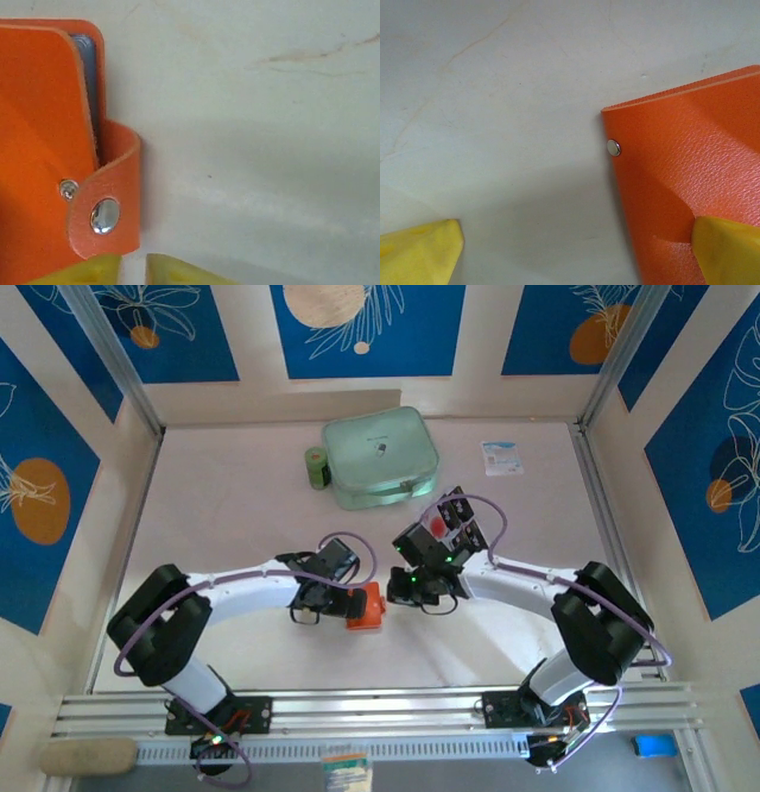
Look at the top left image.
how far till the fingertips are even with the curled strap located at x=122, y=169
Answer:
1.2 in
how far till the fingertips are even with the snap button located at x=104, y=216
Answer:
1.0 in
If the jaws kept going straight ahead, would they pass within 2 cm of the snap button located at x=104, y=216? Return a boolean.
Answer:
true
